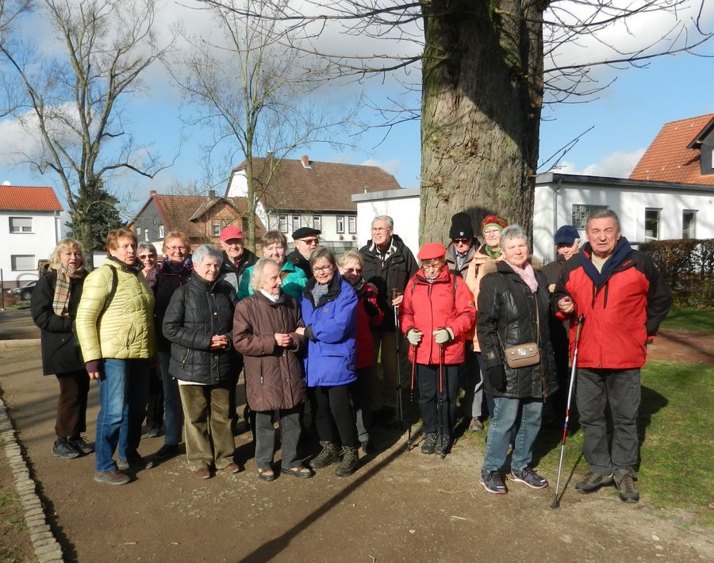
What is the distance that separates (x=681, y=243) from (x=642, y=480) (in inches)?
525

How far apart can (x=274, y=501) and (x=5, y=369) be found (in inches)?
284

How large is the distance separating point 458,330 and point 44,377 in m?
6.85

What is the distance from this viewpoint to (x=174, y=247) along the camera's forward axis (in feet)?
18.0

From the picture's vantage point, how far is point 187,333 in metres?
4.61

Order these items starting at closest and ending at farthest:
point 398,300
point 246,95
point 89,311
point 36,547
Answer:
point 36,547 → point 89,311 → point 398,300 → point 246,95

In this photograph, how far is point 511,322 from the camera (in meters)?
4.18

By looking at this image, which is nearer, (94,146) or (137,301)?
(137,301)

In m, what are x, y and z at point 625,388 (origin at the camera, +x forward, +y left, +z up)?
(4.19, -1.88, -0.75)

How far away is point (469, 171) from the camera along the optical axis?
19.1 feet

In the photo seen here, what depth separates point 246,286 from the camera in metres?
5.41

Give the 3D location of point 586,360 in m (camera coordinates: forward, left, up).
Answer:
(4.24, -1.63, -0.56)

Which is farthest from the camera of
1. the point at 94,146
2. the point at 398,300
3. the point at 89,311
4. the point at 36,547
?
the point at 94,146

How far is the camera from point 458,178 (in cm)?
586

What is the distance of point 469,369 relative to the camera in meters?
5.62

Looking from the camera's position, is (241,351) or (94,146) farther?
(94,146)

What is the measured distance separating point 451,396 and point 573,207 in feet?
48.2

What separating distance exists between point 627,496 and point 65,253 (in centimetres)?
476

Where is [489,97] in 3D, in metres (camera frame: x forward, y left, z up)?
(5.70, -1.26, 1.75)

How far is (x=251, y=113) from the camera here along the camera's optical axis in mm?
19969

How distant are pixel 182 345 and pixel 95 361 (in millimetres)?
666

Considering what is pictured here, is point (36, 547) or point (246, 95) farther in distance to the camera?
point (246, 95)

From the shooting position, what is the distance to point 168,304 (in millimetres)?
5152
